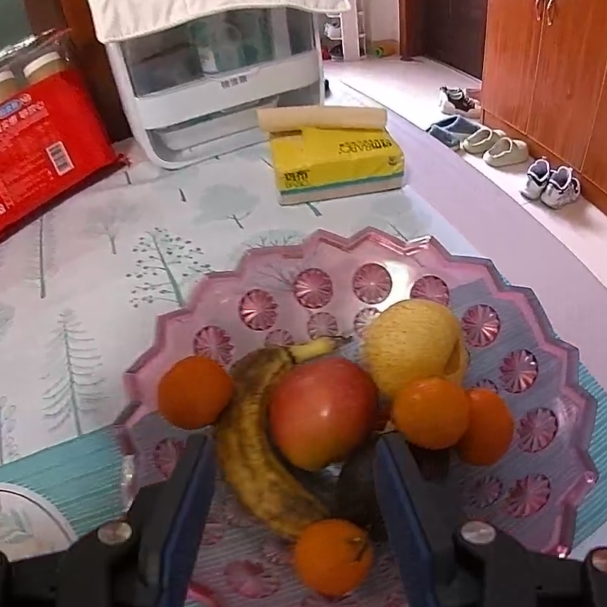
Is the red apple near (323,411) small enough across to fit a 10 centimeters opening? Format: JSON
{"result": true}
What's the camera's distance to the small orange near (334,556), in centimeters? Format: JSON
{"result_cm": 20}
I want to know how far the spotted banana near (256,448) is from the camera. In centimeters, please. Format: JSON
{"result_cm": 25}
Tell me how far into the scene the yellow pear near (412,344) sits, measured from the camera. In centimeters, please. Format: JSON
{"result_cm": 25}
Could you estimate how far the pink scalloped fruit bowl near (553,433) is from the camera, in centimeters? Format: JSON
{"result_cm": 23}
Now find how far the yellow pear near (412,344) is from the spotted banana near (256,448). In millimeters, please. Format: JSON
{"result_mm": 105}
